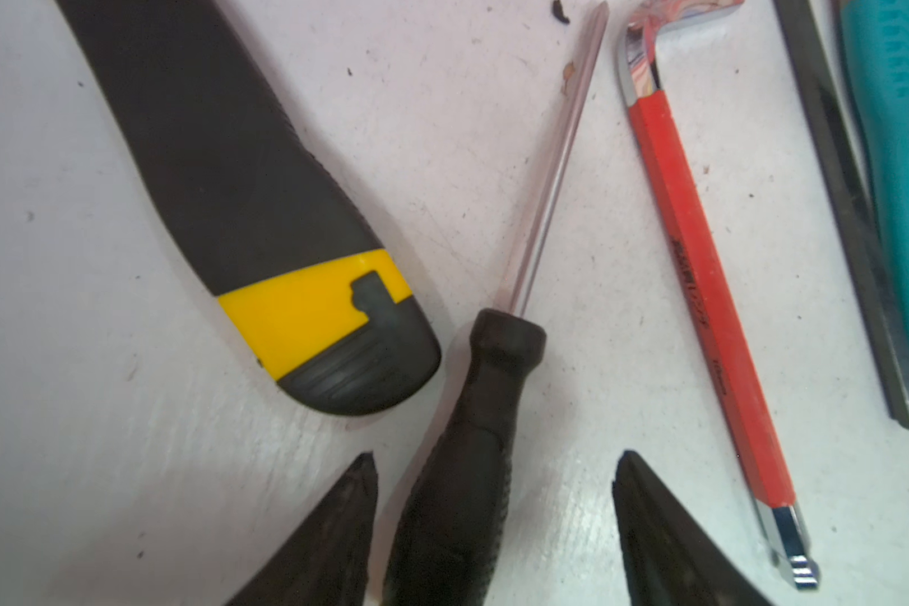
> When the wrist drifts right in the image from above the yellow-and-black knife near 231,166, is it going away from or toward the black-handled screwdriver near 468,429?
Toward
> If this picture were projected onto a translucent screen, which side would the yellow-and-black knife near 231,166 be on for someone watching from behind it: right or left?
Right
